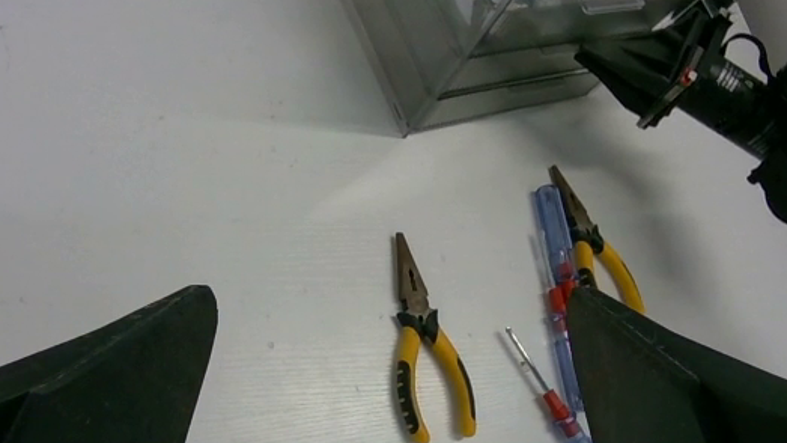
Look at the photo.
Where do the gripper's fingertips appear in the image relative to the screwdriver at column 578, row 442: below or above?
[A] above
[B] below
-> A
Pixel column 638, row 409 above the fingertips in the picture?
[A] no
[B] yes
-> A
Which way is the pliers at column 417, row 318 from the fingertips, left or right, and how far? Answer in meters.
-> Right: 0.009 meters
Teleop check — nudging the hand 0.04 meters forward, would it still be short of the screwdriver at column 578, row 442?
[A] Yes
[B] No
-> A
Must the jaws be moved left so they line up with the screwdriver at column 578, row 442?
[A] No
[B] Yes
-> A
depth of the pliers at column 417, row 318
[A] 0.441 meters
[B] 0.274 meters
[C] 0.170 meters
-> A
